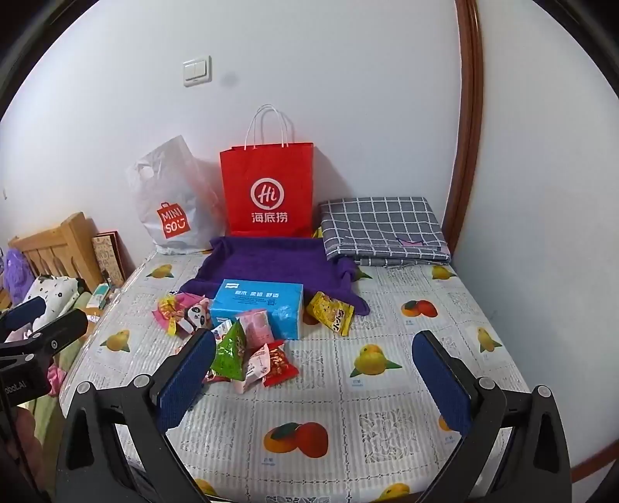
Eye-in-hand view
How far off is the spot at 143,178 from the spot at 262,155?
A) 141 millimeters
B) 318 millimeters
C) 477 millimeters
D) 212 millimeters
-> B)
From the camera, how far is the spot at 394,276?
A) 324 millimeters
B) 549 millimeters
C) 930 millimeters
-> B)
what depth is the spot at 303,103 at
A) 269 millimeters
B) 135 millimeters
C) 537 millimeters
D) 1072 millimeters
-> C)
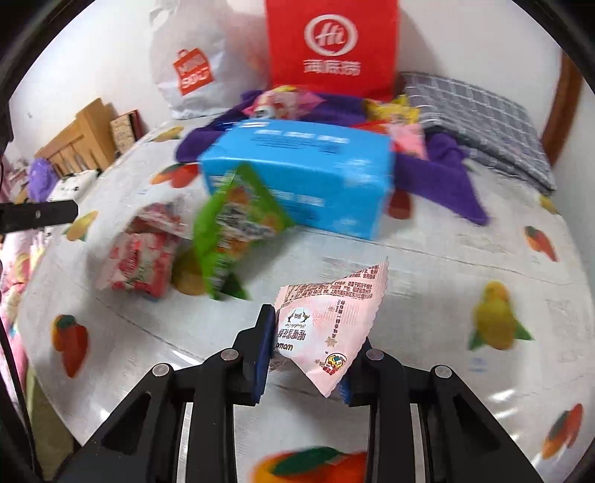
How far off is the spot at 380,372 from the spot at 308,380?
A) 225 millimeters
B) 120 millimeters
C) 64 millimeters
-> C)
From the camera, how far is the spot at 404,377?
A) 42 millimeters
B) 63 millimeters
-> B)
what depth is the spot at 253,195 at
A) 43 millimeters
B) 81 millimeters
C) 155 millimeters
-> C)
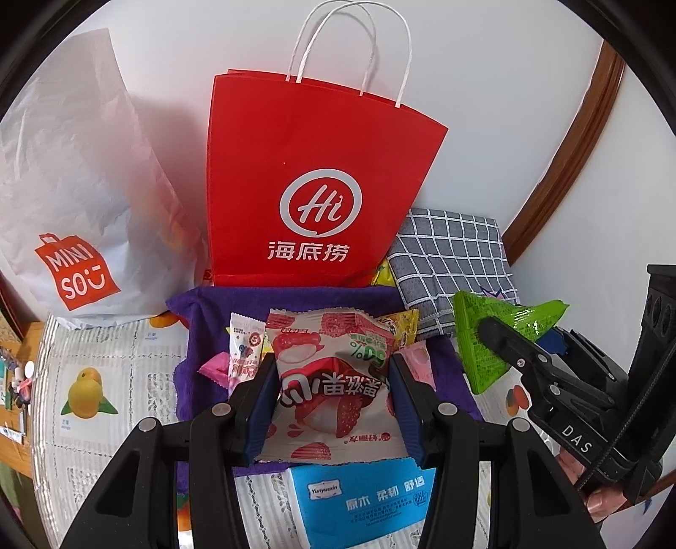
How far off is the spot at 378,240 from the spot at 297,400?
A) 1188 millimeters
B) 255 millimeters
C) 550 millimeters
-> B)
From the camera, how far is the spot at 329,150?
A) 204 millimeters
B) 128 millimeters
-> A)
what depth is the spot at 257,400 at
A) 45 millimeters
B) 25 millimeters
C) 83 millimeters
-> C)
